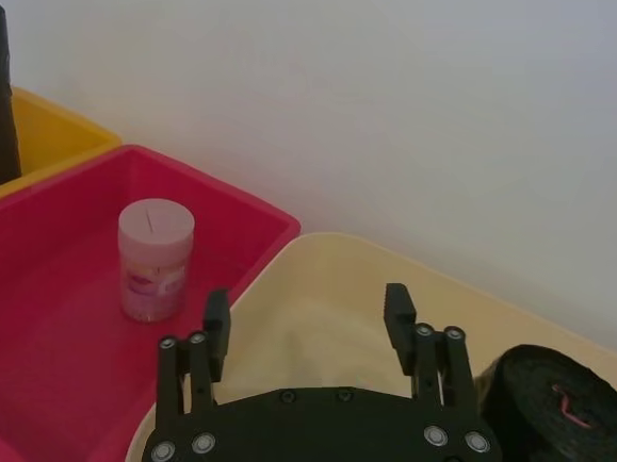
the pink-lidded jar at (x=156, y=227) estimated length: 9 centimetres
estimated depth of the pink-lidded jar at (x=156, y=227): 27 centimetres
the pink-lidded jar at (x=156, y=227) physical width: 4 centimetres
